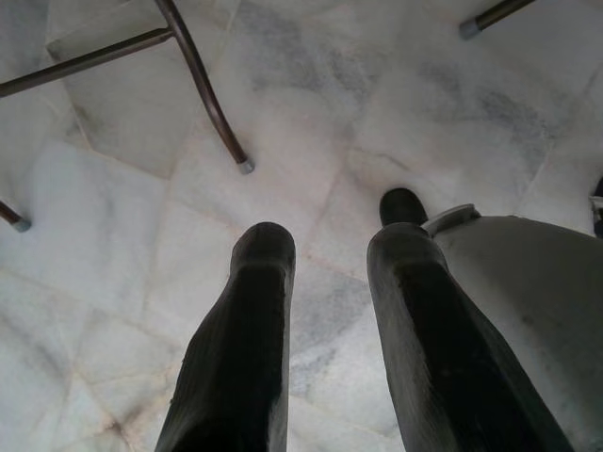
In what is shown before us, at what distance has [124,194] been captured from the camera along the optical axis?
663 mm

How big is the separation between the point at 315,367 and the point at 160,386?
283 mm

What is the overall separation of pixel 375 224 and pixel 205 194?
28.0cm

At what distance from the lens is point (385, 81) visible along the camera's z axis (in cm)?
59.3

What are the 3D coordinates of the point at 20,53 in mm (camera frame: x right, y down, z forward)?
(-476, -288, 657)

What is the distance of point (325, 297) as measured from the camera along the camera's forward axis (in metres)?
0.63

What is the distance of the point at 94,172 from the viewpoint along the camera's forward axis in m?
0.67

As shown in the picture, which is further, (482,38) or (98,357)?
(98,357)

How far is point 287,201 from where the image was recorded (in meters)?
0.62

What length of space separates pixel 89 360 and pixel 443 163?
0.70 metres

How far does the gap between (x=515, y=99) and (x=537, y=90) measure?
3.2 cm

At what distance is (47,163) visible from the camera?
68.2 cm

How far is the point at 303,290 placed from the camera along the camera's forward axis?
631 millimetres

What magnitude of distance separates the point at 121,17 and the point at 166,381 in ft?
2.02

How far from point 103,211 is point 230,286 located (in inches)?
26.98

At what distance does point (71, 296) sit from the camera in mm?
701

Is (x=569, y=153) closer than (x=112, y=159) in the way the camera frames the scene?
Yes

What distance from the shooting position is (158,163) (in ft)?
2.12

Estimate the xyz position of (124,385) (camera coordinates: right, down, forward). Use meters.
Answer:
(-0.322, 0.296, 0.702)

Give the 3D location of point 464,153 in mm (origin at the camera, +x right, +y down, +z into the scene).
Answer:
(244, -106, 582)

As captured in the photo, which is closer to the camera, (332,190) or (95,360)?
(332,190)
